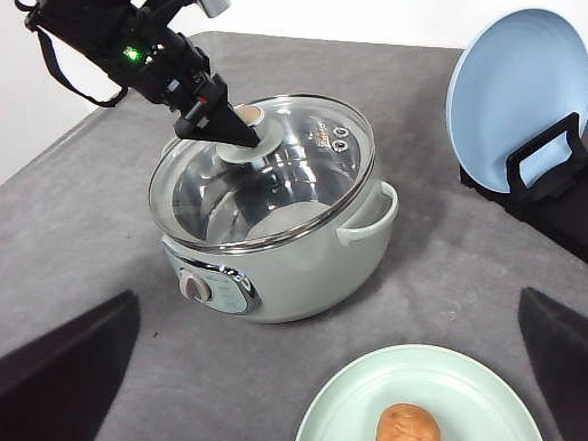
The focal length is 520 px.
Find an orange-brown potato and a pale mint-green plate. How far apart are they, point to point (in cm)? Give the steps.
Orange-brown potato: at (408, 434), depth ~ 39.5 cm
Pale mint-green plate: at (485, 423), depth ~ 43.3 cm
Gap across the image ~ 7.0 cm
Depth gap = 43.3 - 39.5 = 3.8 cm
Distance = sqrt(gap across the image**2 + depth gap**2) = sqrt(7.0**2 + 3.8**2) = 8.0 cm
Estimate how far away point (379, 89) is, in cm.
83.6
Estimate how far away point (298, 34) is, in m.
1.036
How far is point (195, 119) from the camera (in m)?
0.452
